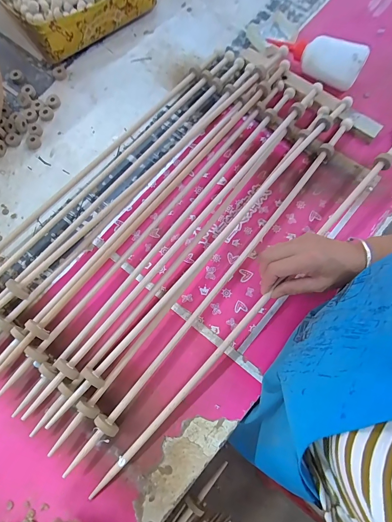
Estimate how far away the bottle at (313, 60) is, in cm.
52.1
